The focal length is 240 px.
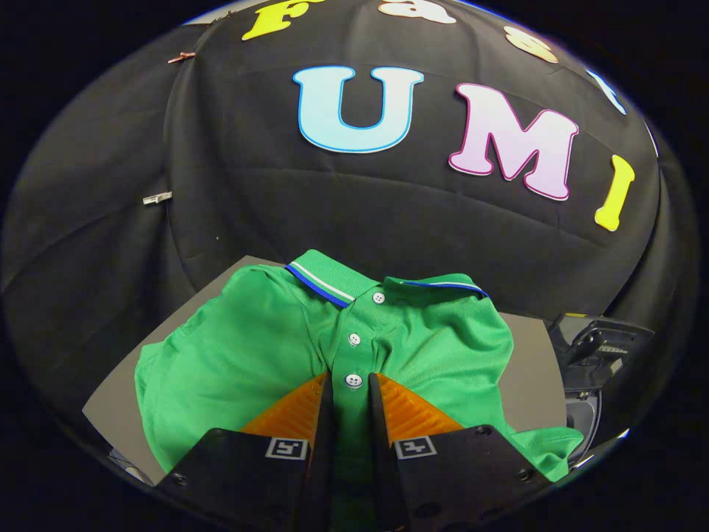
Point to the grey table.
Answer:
[118, 403]

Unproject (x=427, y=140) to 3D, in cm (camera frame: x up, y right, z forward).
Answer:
(36.0, 18.0, 51.0)

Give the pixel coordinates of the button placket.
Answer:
[354,346]

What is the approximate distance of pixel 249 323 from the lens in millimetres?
158

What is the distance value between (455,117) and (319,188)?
0.43 meters

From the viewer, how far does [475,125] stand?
451 mm

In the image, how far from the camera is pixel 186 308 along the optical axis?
0.702ft

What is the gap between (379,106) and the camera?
476 mm

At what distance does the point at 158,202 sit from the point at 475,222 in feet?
3.37

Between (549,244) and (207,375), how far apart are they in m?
0.84

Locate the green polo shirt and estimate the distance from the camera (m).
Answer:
(258, 355), 0.141 m

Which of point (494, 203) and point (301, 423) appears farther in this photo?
point (494, 203)

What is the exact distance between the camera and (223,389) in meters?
0.11

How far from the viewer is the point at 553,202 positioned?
0.50m

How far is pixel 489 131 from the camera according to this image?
0.45 m

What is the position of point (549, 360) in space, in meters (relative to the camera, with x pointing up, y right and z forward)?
(-0.111, 0.206, 0.173)

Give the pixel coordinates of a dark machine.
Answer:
(594, 355)

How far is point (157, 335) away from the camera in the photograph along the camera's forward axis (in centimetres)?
17.0

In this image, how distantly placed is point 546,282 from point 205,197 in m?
1.23

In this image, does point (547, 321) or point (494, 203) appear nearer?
point (494, 203)

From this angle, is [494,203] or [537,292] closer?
[494,203]
